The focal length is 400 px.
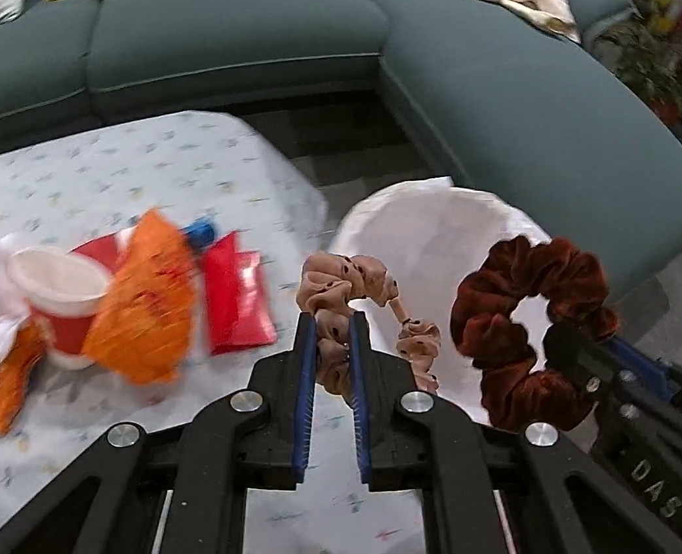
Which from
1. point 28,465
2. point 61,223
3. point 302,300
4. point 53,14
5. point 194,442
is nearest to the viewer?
point 194,442

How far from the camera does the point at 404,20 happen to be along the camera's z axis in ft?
2.672

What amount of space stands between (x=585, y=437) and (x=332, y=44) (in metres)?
1.086

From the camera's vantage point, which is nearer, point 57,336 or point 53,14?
point 57,336

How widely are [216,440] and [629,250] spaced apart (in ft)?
2.320

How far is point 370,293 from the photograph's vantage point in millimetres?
145

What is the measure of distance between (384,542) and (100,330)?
0.795 ft

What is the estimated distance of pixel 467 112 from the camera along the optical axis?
2.205ft

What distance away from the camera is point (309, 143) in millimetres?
1093

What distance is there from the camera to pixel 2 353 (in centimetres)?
21.4

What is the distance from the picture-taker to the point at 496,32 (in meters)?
0.811

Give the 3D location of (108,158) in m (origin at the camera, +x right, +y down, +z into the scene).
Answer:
(-0.266, -0.127, 0.391)

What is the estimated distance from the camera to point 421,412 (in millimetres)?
80

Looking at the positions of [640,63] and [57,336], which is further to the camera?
[640,63]

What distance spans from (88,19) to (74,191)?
662 millimetres

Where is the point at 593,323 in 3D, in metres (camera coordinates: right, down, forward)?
(0.104, 0.023, 0.143)

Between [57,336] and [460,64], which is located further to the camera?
[460,64]

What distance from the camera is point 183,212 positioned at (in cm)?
37.2

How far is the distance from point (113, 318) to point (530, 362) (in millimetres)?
231

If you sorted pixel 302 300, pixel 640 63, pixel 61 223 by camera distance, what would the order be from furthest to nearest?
pixel 640 63 > pixel 61 223 > pixel 302 300

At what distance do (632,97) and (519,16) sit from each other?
1.330 feet

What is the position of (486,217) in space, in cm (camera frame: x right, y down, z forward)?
(16.1, -6.3, 42.4)

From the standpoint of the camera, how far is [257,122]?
1.101 m
